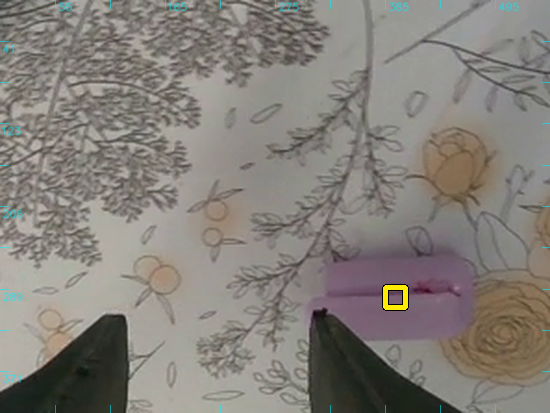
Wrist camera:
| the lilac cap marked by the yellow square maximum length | 4.3 cm. |
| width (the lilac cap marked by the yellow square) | 2.5 cm. |
